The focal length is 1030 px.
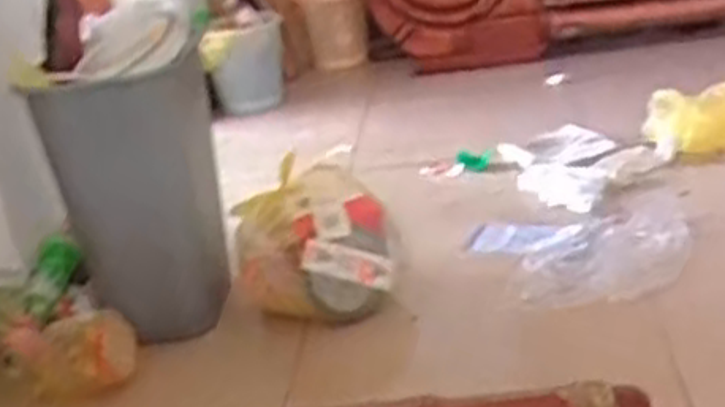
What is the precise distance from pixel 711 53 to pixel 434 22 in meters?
0.735

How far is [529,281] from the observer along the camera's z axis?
1.712 m

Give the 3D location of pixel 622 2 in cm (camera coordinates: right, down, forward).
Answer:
(61.3, -47.3, 242.9)

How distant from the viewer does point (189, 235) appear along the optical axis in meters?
1.879

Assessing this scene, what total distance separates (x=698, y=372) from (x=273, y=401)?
66.3 cm

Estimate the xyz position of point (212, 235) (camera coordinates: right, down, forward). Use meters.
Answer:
(-0.273, 0.058, 1.899)

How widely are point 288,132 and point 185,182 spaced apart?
0.537 meters

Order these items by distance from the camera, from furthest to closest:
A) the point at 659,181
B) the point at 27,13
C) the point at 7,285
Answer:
the point at 659,181, the point at 7,285, the point at 27,13

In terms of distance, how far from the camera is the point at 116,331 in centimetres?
162.4

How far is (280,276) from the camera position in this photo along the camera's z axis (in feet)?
5.745

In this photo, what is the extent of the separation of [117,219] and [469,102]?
1.388 meters

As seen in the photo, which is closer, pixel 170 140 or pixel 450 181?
pixel 170 140

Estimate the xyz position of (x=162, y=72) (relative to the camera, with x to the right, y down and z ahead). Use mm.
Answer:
(-318, -209, 1664)

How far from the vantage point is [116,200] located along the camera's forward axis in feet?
5.850

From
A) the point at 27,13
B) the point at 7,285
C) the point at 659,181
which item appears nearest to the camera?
the point at 27,13

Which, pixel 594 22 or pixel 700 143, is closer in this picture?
pixel 700 143

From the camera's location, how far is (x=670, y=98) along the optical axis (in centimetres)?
208.2

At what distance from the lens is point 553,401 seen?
29.47 inches

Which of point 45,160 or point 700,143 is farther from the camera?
point 700,143

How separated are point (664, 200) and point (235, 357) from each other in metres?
0.865

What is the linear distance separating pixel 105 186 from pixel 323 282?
1.333 ft

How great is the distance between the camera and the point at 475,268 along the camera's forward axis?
5.812 feet

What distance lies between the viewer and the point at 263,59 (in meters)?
2.590
